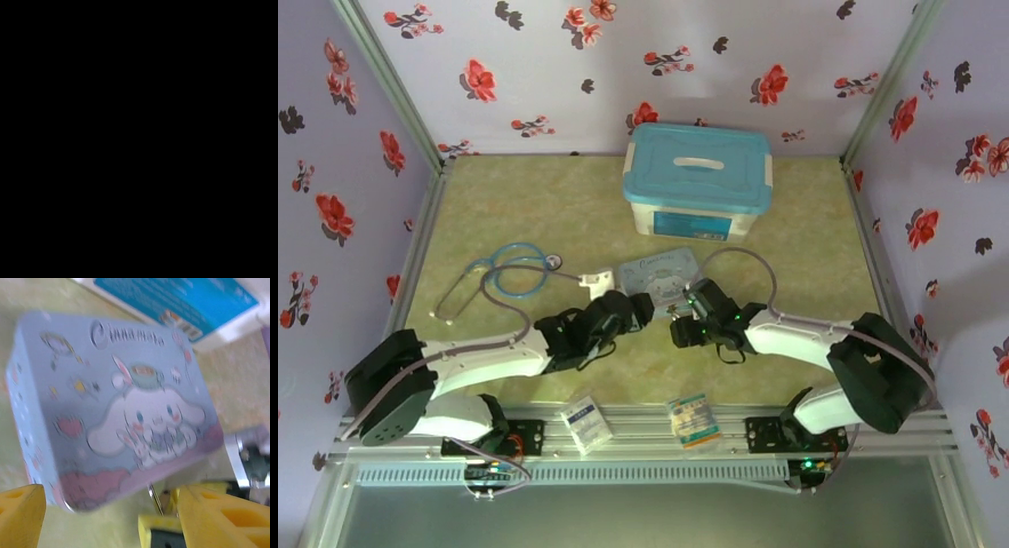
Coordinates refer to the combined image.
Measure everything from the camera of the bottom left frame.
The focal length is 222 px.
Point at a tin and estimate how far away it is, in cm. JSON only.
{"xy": [109, 407], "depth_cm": 15.3}
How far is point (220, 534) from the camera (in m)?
0.062
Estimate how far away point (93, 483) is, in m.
0.131
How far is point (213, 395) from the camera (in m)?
0.373
